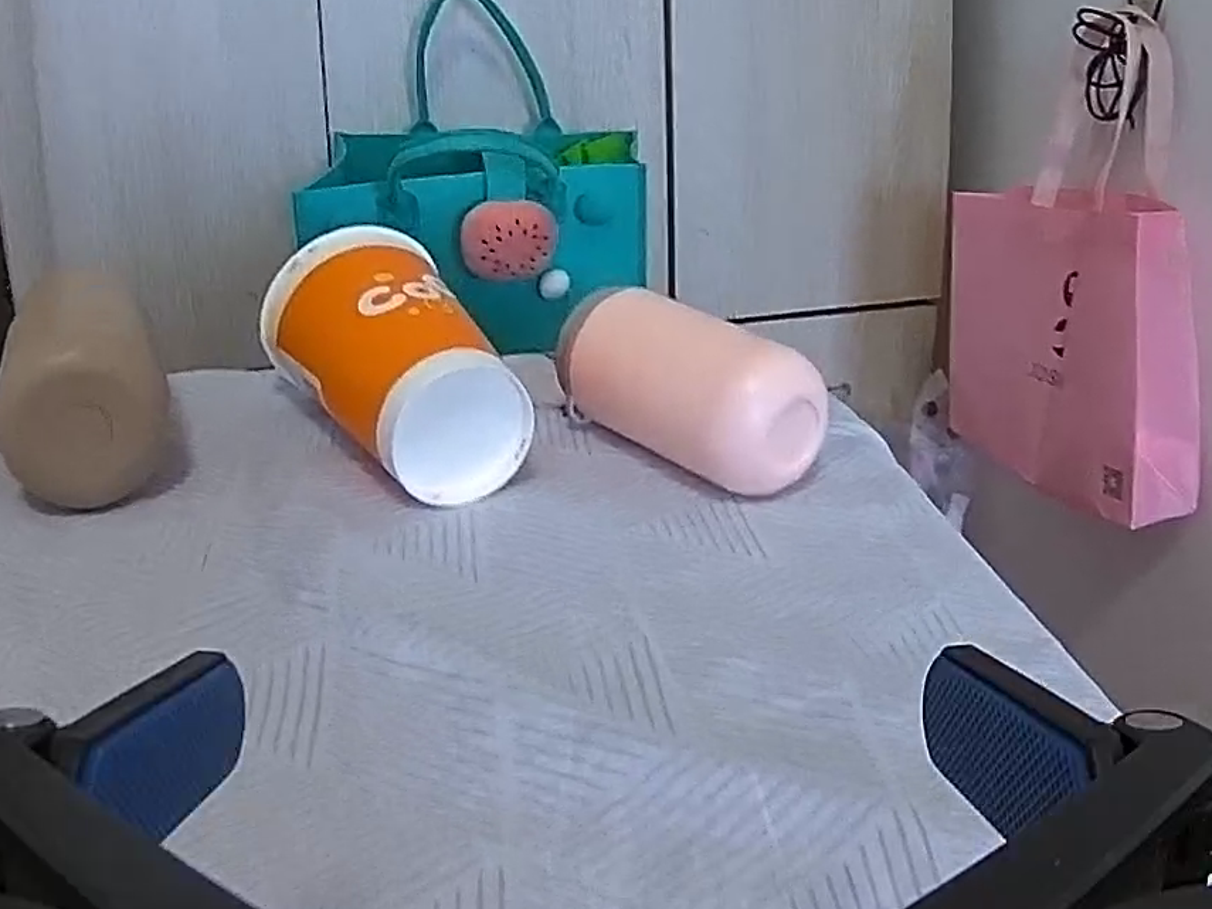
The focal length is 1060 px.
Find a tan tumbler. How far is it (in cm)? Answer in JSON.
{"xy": [80, 413], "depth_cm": 36.8}
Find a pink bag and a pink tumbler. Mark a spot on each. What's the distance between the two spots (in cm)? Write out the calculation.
Pink bag: pixel (1072, 292), depth ≈ 84.0 cm
Pink tumbler: pixel (733, 407), depth ≈ 38.1 cm
Gap across the image ≈ 38.6 cm
Depth gap = 84.0 - 38.1 = 45.9 cm
Distance = sqrt(gap across the image^2 + depth gap^2) = sqrt(38.6^2 + 45.9^2) = 60.0 cm
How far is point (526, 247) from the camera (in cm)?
84.0
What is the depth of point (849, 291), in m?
1.176
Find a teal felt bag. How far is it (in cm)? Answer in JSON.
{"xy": [529, 221], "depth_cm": 83.5}
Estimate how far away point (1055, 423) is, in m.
0.858
